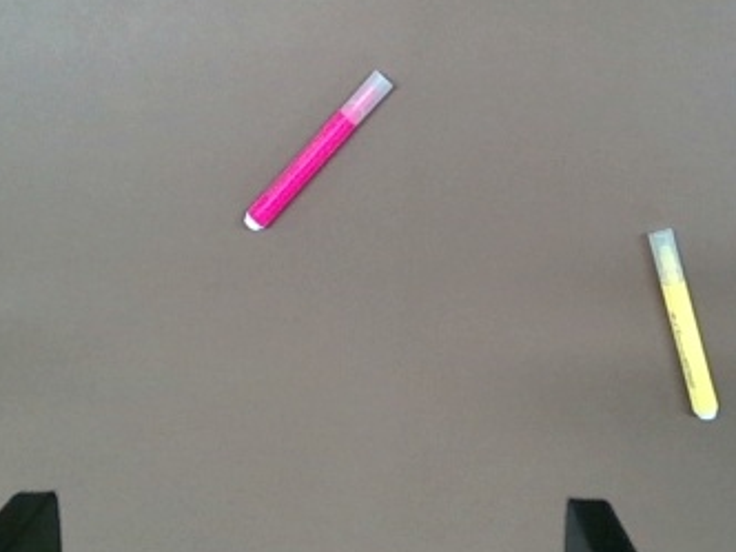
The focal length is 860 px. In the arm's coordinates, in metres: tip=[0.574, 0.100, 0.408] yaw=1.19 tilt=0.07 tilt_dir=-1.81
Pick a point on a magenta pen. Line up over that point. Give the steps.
Magenta pen: pixel (335, 134)
Spot straight below the gripper: (398, 216)
Gap right in the picture ≈ -0.040 m
Gap up in the picture ≈ 0.055 m
Picture right, in the arm's axes = (cos(yaw), sin(yaw)) = (cos(1.19), sin(1.19)) = (0.372, 0.928)
Picture up, in the arm's axes = (-sin(yaw), cos(yaw)) = (-0.928, 0.372)
Move = gap right × picture right + gap up × picture up = -0.040 × (0.372, 0.928) + 0.055 × (-0.928, 0.372) = (-0.066, -0.017) m
New position = tip + move = (0.574, 0.100) + (-0.066, -0.017) = (0.508, 0.083) m
Distance to move = √((-0.066)² + (-0.017)²) = 0.068 m
Lined up already (within 0.02 m)? 0.068 ≥ 0.02, so no
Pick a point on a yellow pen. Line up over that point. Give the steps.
Yellow pen: pixel (661, 240)
Spot straight below the gripper: (398, 216)
Gap right in the picture ≈ 0.173 m
Gap up in the picture ≈ -0.016 m
Picture right, in the arm's axes = (cos(yaw), sin(yaw)) = (cos(1.19), sin(1.19)) = (0.372, 0.928)
Picture up, in the arm's axes = (-sin(yaw), cos(yaw)) = (-0.928, 0.372)
Move = gap right × picture right + gap up × picture up = 0.173 × (0.372, 0.928) + (-0.016) × (-0.928, 0.372) = (0.079, 0.155) m
New position = tip + move = (0.574, 0.100) + (0.079, 0.155) = (0.653, 0.255) m
Distance to move = √(0.079² + 0.155²) = 0.174 m
Lined up already (within 0.02 m)? 0.174 ≥ 0.02, so no
